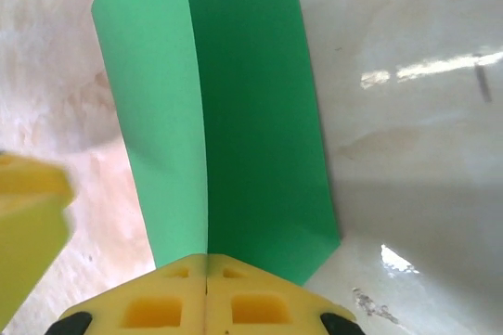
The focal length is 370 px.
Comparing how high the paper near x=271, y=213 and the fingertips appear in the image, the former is higher.
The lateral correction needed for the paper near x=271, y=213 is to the right.
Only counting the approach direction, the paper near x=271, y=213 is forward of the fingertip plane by 20 millimeters.
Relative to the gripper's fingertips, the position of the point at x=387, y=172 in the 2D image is higher.
